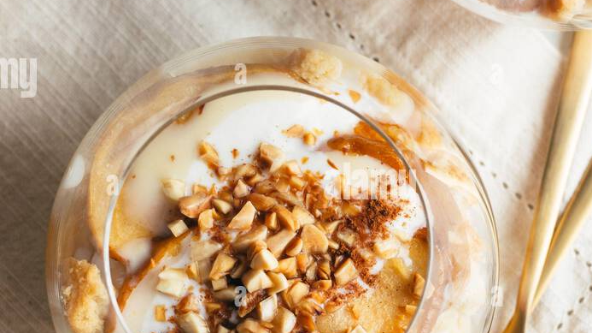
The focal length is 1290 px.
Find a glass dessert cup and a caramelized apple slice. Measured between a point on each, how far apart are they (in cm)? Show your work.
Glass dessert cup: at (274, 277), depth ~ 26.1 cm
Caramelized apple slice: at (334, 325), depth ~ 26.6 cm
Difference in the image plane ~ 1.6 cm
Depth difference = 26.6 - 26.1 = 0.5 cm
Distance = sqrt(difference in the image plane**2 + depth difference**2) = sqrt(1.6**2 + 0.5**2) = 1.7 cm
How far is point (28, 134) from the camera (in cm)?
32.7
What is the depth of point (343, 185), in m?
0.270
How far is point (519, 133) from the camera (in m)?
0.336
